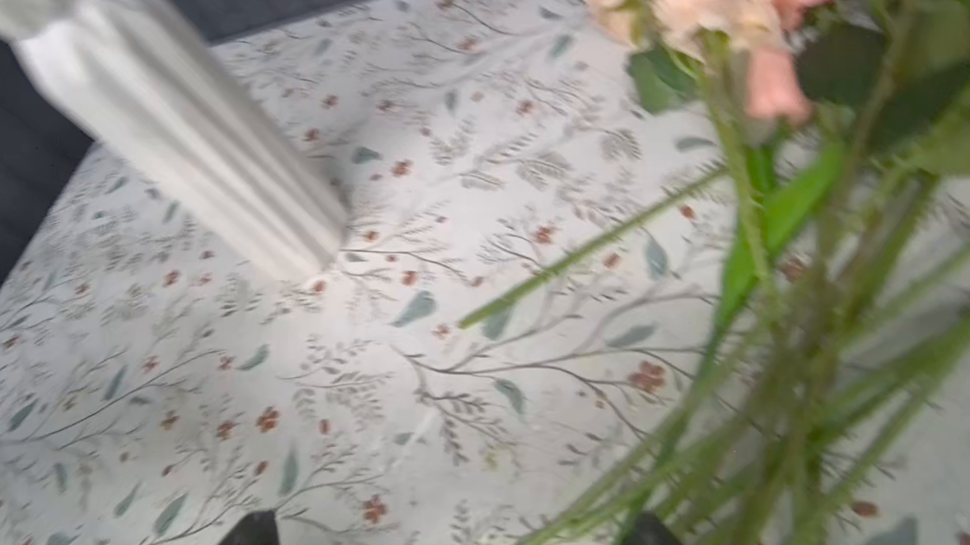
Between saying the white vase at (121, 63) is on the photo's right and saying it is on the photo's left, which is accurate, the first or the second?
=> the second
Would the horizontal pixel coordinate of the centre be smaller than that of the white vase at (121, 63)?
=> no
